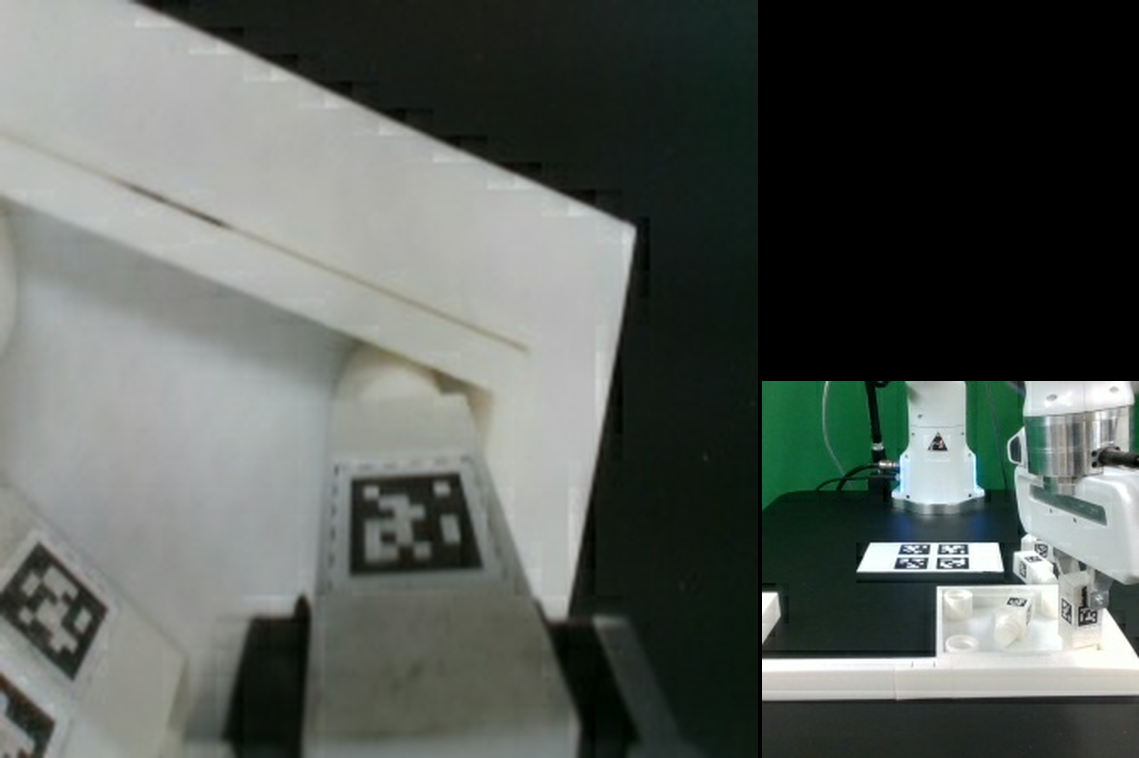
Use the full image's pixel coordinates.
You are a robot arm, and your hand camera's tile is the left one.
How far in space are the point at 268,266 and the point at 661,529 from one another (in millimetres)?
127

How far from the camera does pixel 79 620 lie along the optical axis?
0.440 ft

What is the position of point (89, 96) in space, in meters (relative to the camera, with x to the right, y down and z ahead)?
(-0.061, -0.032, 0.111)

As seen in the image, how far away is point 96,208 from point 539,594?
0.113 metres

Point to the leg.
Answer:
[415, 543]

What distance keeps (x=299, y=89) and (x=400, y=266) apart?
0.030 meters

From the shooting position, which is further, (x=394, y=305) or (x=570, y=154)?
(x=570, y=154)

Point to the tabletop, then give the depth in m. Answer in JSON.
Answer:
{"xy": [485, 76], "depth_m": 0.143}

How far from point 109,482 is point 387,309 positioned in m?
0.083

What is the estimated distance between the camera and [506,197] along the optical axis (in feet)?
0.391

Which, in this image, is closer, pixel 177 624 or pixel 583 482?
pixel 583 482

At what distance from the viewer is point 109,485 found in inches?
5.72

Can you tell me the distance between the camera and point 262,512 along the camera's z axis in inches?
5.89

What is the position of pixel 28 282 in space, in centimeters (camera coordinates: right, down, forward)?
(-9.1, -1.3, 13.7)

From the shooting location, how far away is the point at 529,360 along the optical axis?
0.125m

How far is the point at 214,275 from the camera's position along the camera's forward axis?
11.6 cm

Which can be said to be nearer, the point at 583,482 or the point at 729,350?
the point at 583,482

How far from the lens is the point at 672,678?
0.566ft

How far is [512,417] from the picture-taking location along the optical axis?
4.96 inches
